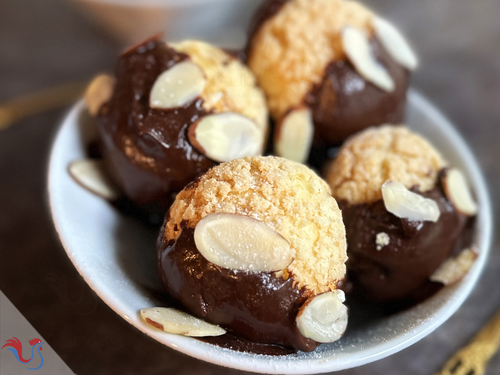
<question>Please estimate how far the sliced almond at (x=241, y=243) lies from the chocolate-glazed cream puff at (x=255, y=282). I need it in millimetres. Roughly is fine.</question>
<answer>approximately 9 mm</answer>
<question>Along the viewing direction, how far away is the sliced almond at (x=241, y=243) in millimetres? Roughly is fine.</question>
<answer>approximately 141 mm</answer>
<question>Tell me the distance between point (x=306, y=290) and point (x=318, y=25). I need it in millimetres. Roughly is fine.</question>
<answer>approximately 79 mm</answer>
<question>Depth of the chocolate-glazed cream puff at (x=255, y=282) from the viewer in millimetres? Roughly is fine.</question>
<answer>approximately 141 mm</answer>
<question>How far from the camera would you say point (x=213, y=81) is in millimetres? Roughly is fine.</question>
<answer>approximately 173 mm</answer>
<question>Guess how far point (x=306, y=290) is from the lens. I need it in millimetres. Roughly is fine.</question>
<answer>approximately 144 mm</answer>
